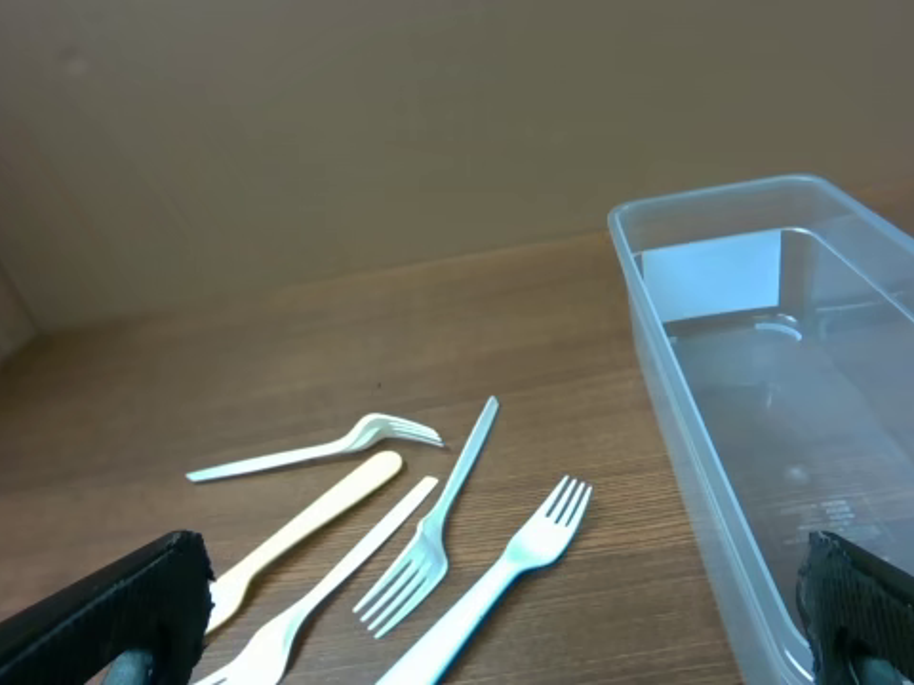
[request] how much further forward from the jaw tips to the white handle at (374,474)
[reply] Estimated 8.8 in.
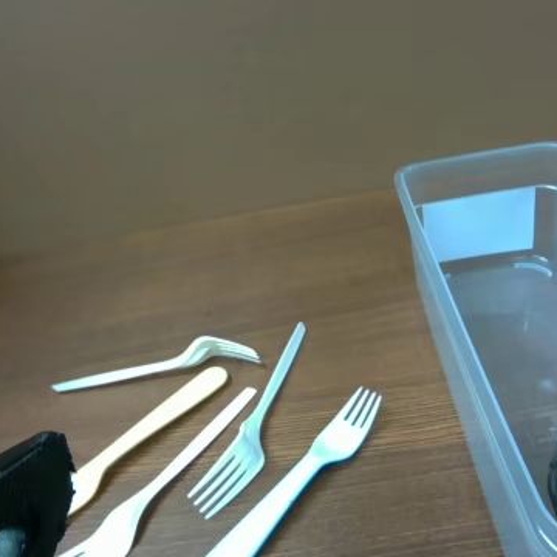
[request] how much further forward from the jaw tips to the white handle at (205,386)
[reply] Estimated 8.8 in.
